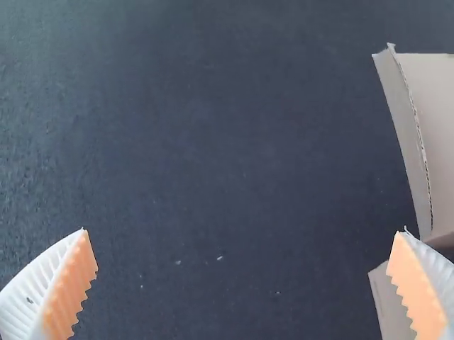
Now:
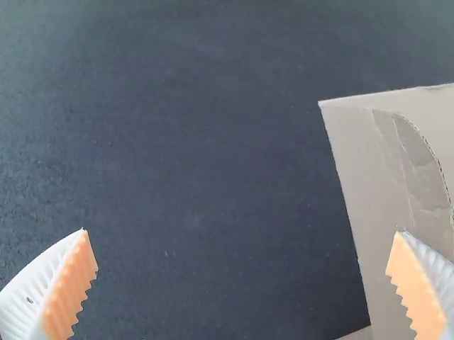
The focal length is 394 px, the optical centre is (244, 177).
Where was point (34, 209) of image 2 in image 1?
[125, 141]
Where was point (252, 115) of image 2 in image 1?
[318, 81]
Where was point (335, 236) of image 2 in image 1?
[383, 180]
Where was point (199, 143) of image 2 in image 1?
[275, 98]
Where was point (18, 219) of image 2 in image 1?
[108, 149]
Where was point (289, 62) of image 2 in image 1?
[348, 45]
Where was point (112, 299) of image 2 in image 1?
[193, 216]
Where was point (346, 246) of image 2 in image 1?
[392, 188]
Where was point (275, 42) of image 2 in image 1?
[336, 29]
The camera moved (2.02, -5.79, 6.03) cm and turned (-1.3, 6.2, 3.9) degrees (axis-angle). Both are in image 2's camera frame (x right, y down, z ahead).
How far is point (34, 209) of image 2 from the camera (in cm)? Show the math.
Same point in image 1: (125, 141)
Lens distortion: too large to triangulate
Estimated depth ≈ 27.1 cm
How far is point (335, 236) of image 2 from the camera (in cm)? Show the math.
Same point in image 1: (383, 180)
Lens distortion: too large to triangulate
Estimated depth ≈ 28.8 cm
